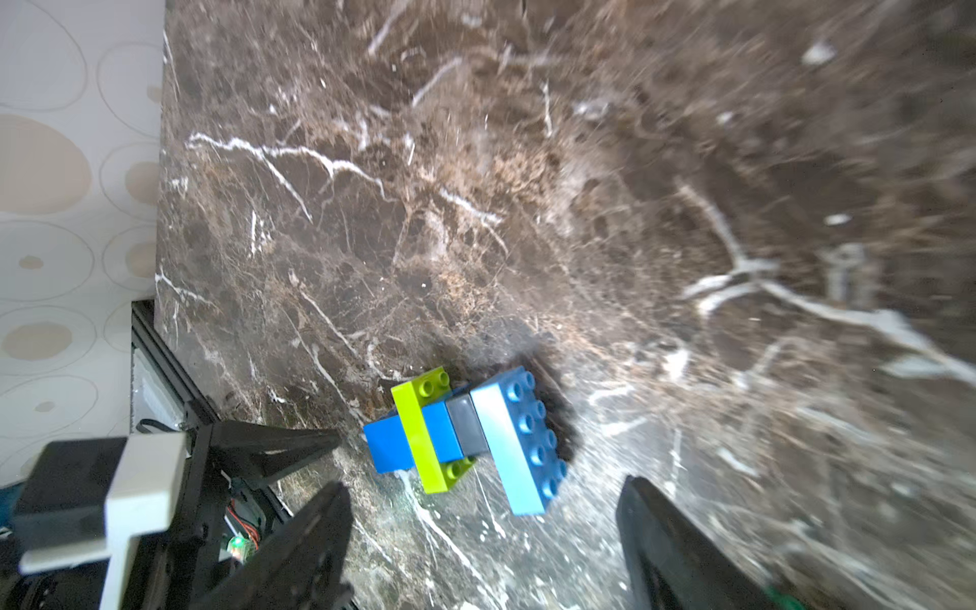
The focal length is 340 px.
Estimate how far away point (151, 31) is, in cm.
41.5
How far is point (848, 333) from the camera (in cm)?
13.0
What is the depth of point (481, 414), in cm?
18.1
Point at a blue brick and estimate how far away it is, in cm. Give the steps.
Pixel: (510, 409)
Edge pixels: (491, 454), (552, 432)
Span in pixels = √((552 - 491)² + (454 - 432)²) = 65 px
Actual span ≈ 3.5 cm
Distance from the camera = focal length × actual span / span in pixels = 340 × 3.5 / 65 = 18.3 cm
